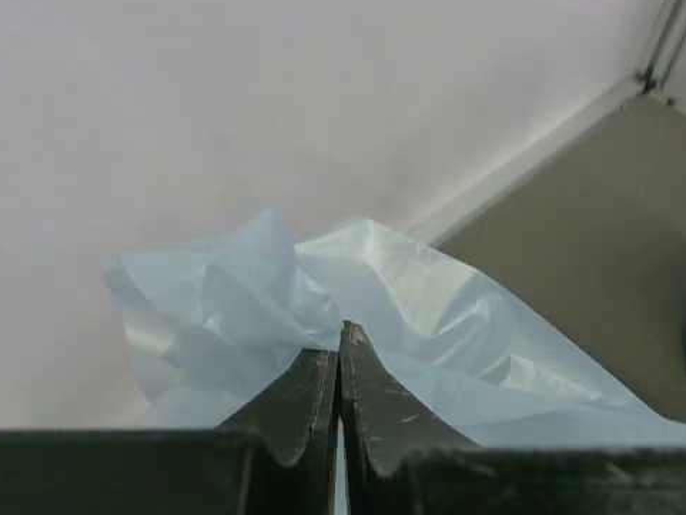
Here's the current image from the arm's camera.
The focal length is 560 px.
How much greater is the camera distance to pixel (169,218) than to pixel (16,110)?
Roughly 88 millimeters farther from the camera.
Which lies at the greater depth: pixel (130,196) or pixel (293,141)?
Probably pixel (293,141).
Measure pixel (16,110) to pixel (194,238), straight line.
Roughly 130 millimeters in a straight line.
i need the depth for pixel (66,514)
Close to 31 millimeters.
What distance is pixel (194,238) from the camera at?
Maybe 341 millimeters.
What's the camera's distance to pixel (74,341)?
About 327 millimeters from the camera.
